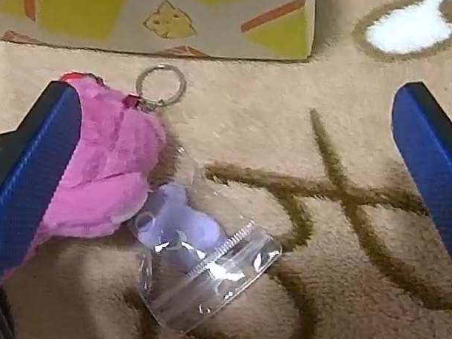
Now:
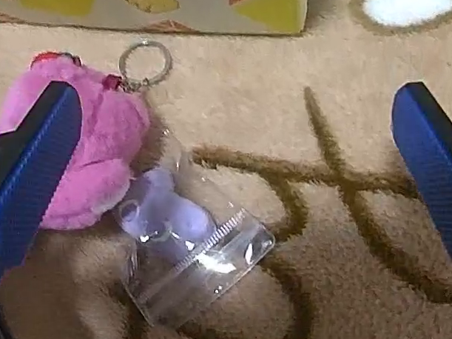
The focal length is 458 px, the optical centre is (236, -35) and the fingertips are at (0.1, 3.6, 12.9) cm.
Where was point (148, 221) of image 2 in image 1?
[163, 231]
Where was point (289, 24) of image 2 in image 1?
[297, 51]
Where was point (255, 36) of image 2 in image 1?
[265, 61]
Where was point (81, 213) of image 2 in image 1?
[102, 222]
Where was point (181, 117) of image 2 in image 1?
[194, 136]
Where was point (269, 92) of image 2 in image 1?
[277, 114]
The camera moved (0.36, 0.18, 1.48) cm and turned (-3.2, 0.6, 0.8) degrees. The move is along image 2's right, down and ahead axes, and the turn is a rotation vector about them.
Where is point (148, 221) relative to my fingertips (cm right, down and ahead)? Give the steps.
Same point in image 1: (163, 231)
Lens distortion: too large to triangulate
Depth ≈ 15.1 cm
Right of the camera ≈ -3.3 cm
Down from the camera ≈ 9.7 cm
From the fingertips = (right, down, depth) - fingertips = (-3.3, 9.7, 15.1) - (0.1, 3.6, 12.9) = (-3.4, 6.1, 2.2) cm
Between the fingers? no
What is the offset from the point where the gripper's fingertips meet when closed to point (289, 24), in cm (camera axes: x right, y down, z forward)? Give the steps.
Same point in image 1: (297, 51)
Lens distortion: small
Without the rotation = (297, 51) rotated by (3.2, -0.6, -0.8) degrees = (293, 24)
Shift in x = 293 - 289 = 4 px, too small to triangulate
Depth ≈ 19.7 cm
Right of the camera = (x - centre x) * depth / focal length = (289 - 236) * 19.7 / 458 = 2.3 cm
Down from the camera = (y - centre y) * depth / focal length = (24 - (-35)) * 19.7 / 458 = 2.5 cm
From the fingertips = (right, down, depth) - fingertips = (2.3, 2.5, 19.7) - (0.1, 3.6, 12.9) = (2.2, -1.1, 6.8) cm
Between the fingers? no
